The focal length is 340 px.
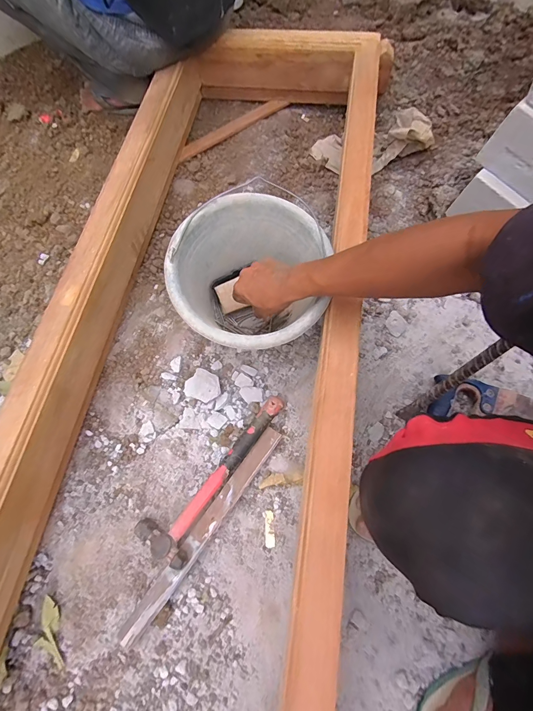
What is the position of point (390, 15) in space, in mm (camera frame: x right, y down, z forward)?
(386, -1055, 1040)

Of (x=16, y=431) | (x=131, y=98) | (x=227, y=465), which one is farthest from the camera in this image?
(x=131, y=98)

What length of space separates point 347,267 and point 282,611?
52.5 cm

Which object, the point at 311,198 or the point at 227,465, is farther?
the point at 311,198

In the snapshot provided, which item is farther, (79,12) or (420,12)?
(420,12)

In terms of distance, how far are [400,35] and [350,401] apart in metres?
1.155

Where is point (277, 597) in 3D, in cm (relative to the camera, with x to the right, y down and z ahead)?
(1.8, 38.2, 53.0)

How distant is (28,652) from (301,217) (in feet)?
2.560

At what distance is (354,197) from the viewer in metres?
0.589

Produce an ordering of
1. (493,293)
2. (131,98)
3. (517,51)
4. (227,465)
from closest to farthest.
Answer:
(493,293), (227,465), (131,98), (517,51)

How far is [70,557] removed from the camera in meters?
0.526

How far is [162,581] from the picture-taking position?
515mm

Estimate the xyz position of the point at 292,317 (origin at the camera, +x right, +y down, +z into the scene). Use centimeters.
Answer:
(5.2, -7.5, 65.6)

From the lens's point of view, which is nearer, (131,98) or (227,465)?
(227,465)

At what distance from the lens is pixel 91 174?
81.2 cm

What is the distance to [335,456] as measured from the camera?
0.435 meters

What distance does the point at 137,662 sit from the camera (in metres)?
0.492

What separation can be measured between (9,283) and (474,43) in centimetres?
144.4

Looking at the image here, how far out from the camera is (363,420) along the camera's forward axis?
2.044 ft

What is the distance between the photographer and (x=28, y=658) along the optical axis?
0.496 meters

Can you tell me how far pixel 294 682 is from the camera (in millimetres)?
355

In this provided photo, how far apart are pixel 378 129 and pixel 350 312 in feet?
2.105

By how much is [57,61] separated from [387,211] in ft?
3.367
